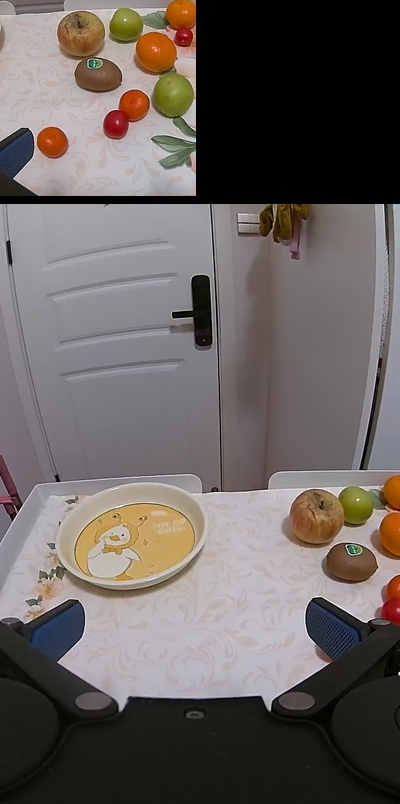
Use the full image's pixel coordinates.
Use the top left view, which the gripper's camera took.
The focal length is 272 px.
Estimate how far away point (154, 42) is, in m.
0.380
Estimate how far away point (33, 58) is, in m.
0.428
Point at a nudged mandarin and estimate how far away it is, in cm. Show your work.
Location: (52, 141)
Edge pixels: (40, 130), (64, 154)
Span in the image = sqrt((64 - 40)^2 + (154 - 130)^2) = 34 px
Physical span ≈ 3.9 cm
Depth = focal length * physical span / span in the image = 272 * 3.9 / 34 = 31.2 cm
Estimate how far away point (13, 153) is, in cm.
10.7
